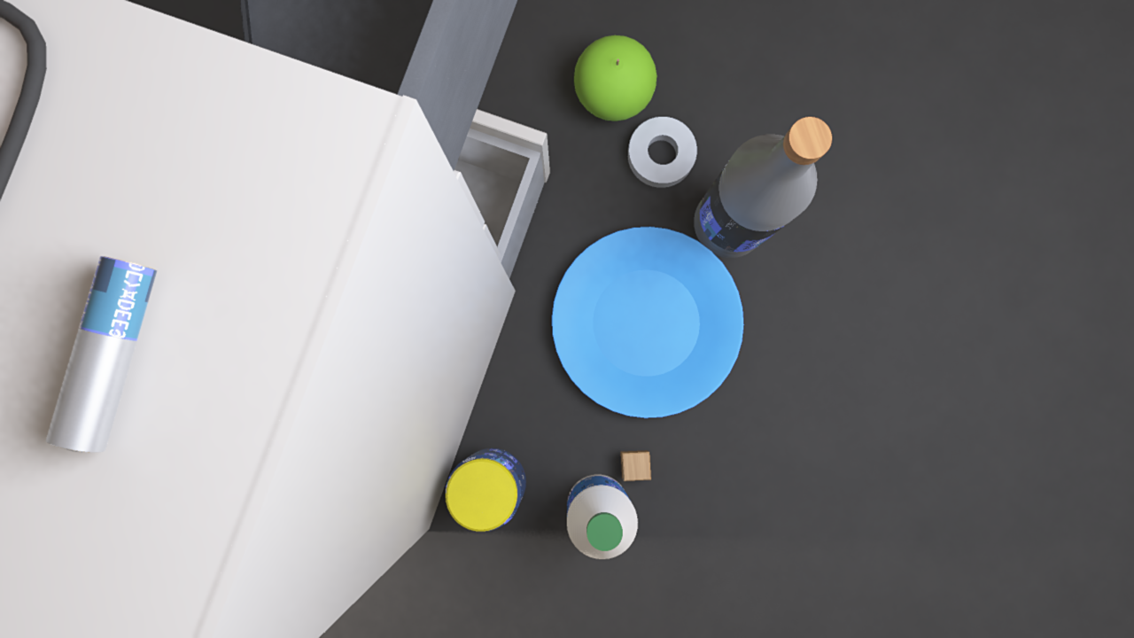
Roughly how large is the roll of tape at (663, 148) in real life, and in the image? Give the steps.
Real span ~ 7.4 cm
Opposite edges: (651, 185), (673, 119)
Span in the image = sqrt((673 - 651)**2 + (185 - 119)**2) = 70 px
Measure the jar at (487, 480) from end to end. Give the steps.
Real span ~ 8.1 cm
Opposite edges: (467, 528), (501, 449)
Span in the image = sqrt((501 - 467)**2 + (528 - 449)**2) = 86 px
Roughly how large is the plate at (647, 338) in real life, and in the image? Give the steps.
Real span ~ 19.4 cm
Opposite edges: (647, 227), (647, 416)
Span in the image = 416 - 227 = 189 px
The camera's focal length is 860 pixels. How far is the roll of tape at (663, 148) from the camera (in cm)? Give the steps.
Depth = focal length * real span / span in the image = 860 * 7.4 / 70 = 90.9 cm
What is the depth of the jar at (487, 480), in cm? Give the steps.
Depth = focal length * real span / span in the image = 860 * 8.1 / 86 = 81.0 cm
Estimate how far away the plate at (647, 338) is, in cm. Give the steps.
Depth = focal length * real span / span in the image = 860 * 19.4 / 189 = 88.3 cm
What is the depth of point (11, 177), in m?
0.31
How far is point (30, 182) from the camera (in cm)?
30.9
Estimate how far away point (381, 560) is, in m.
0.62
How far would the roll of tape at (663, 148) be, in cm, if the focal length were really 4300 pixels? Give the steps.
Depth = focal length * real span / span in the image = 4300 * 7.4 / 70 = 454.6 cm
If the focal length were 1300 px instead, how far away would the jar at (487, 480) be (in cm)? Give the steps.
Depth = focal length * real span / span in the image = 1300 * 8.1 / 86 = 122.4 cm
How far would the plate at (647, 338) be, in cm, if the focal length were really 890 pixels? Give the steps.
Depth = focal length * real span / span in the image = 890 * 19.4 / 189 = 91.4 cm
